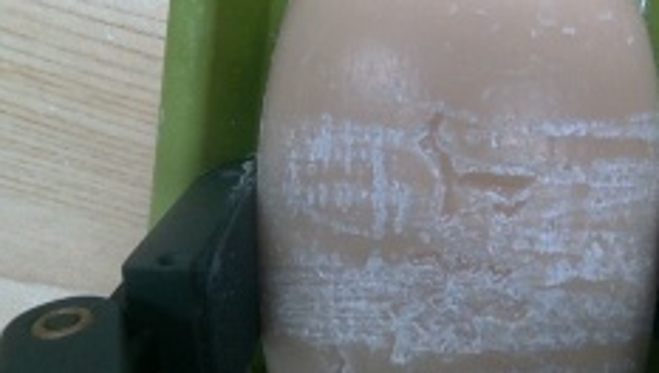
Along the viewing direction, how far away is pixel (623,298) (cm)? Roughly 7.5 cm from the viewpoint.
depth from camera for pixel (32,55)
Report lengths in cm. 13.1 cm or so.
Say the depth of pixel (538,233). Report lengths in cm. Roughly 7.2 cm.
